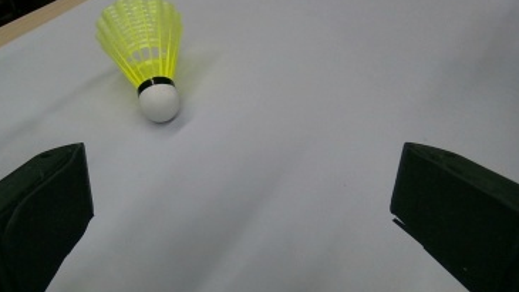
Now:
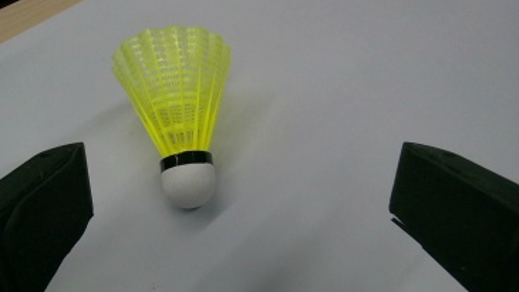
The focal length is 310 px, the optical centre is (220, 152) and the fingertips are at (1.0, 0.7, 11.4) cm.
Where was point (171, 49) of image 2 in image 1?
[138, 10]
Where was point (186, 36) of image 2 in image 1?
[148, 2]
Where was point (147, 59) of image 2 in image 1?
[121, 18]
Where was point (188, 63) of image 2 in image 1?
[151, 19]
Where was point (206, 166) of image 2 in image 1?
[169, 87]
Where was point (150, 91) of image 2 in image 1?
[125, 41]
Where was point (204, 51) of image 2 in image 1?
[160, 12]
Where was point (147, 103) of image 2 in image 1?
[124, 50]
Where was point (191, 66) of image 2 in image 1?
[153, 21]
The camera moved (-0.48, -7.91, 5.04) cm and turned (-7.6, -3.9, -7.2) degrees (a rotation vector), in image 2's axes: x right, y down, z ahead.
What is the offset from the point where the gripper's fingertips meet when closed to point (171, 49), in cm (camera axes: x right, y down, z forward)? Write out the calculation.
Same point in image 1: (138, 10)
Lens distortion: small
Corrected for the turn = (138, 10) rotated by (7.6, 3.9, 7.2) degrees = (177, -49)
Disparity in y = -49 - 49 = -98 px
Pixels from centre = -49 - 152 = -201 px
Depth = (focal length * move down - pixels from centre * move ahead) / disparity = (310 * (-7.91) - (-201) * 5.04) / (-98) = (-2452.1 - (-1013.04)) / (-98) = -1439.06 / (-98) = 14.7 cm
Right of the camera = (x - centre x) * depth / focal length = (171 - 220) * 14.7 / 310 = -2.3 cm
Down from the camera = (y - centre y) * depth / focal length = (49 - 152) * 14.7 / 310 = -4.9 cm
From the fingertips = (right, down, depth) - fingertips = (-2.3, -4.9, 14.7) - (1.0, 0.7, 11.4) = (-3.3, -5.6, 3.3) cm
Is that point where the fingertips would close? no
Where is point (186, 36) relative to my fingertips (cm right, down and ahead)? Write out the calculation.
Same point in image 1: (148, 2)
Lens distortion: small
Corrected for the turn = (148, 2) rotated by (7.6, 3.9, 7.2) degrees = (188, -58)
Disparity in y = -58 - 36 = -94 px
Pixels from centre = -58 - 152 = -210 px
Depth = (focal length * move down - pixels from centre * move ahead) / disparity = (310 * (-7.91) - (-210) * 5.04) / (-94) = (-2452.1 - (-1058.4)) / (-94) = -1393.7 / (-94) = 14.8 cm
Right of the camera = (x - centre x) * depth / focal length = (186 - 220) * 14.8 / 310 = -1.6 cm
Down from the camera = (y - centre y) * depth / focal length = (36 - 152) * 14.8 / 310 = -5.5 cm
From the fingertips = (right, down, depth) - fingertips = (-1.6, -5.5, 14.8) - (1.0, 0.7, 11.4) = (-2.6, -6.2, 3.4) cm
Is that point where the fingertips would close? no
